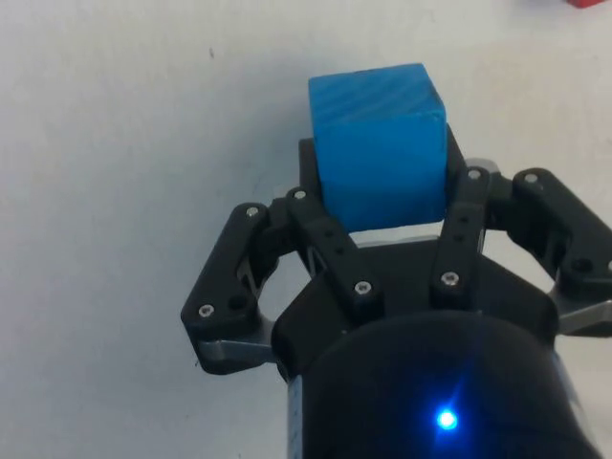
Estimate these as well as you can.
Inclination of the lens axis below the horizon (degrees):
57 deg
